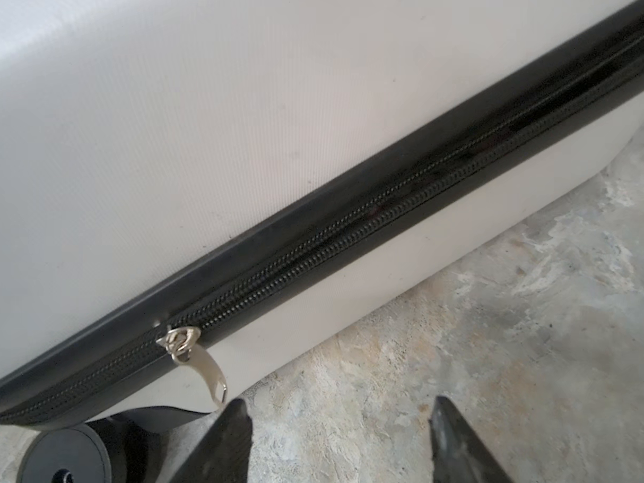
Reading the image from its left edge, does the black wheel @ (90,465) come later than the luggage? no
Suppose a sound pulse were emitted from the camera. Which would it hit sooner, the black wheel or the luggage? the luggage
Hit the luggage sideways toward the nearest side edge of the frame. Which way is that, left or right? left
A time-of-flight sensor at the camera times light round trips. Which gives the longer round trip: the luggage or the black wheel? the black wheel
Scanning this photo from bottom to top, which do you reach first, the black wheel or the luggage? the black wheel
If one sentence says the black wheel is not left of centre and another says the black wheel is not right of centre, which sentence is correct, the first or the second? the second
